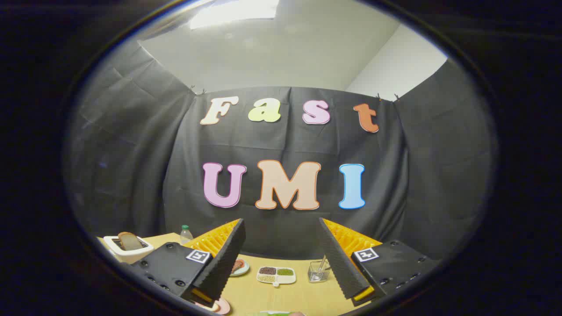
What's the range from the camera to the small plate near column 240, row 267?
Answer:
About 18 inches.
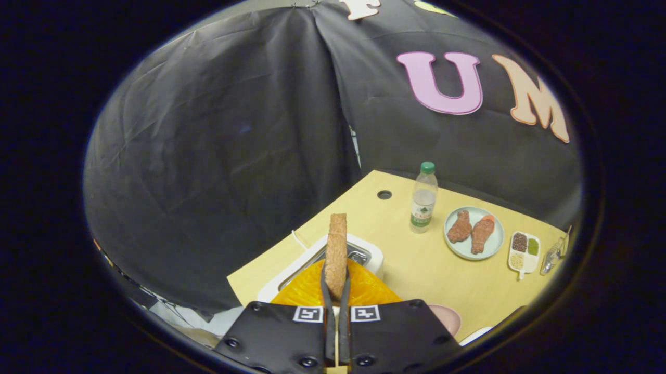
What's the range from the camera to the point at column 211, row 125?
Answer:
About 17 inches.
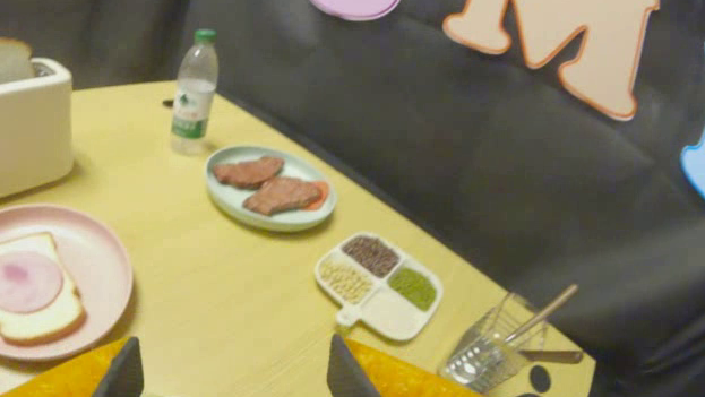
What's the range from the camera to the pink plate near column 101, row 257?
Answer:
About 12 inches.
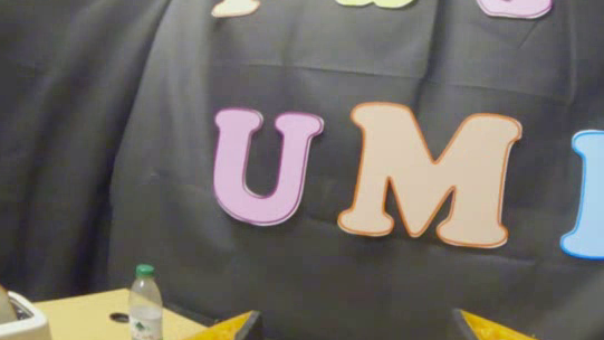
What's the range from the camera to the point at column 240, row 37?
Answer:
About 34 inches.
